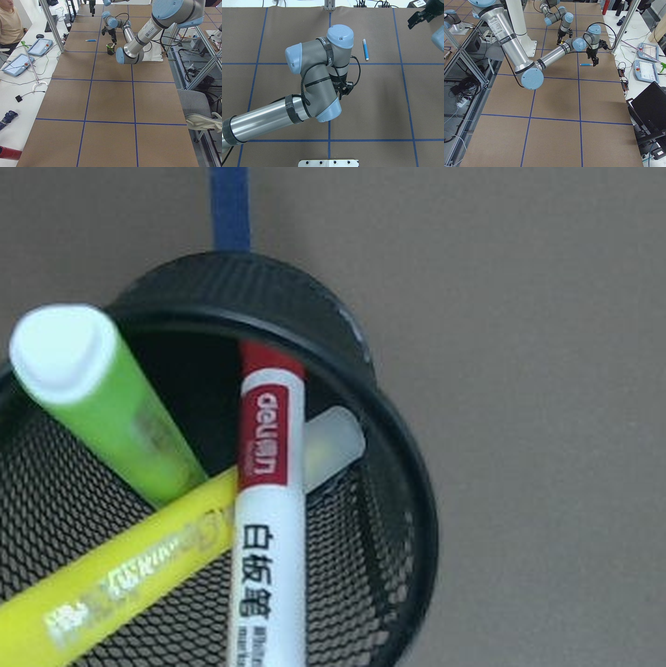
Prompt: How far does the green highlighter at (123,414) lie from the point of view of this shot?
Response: 131 millimetres

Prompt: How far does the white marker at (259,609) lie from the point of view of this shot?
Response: 152 millimetres

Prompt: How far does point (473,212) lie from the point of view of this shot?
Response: 227 millimetres

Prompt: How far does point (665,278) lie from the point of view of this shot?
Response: 235 millimetres

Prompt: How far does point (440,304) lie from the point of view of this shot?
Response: 235 millimetres

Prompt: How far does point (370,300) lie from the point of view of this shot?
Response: 234 millimetres

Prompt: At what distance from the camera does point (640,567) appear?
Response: 261 millimetres

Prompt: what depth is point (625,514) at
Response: 256 millimetres

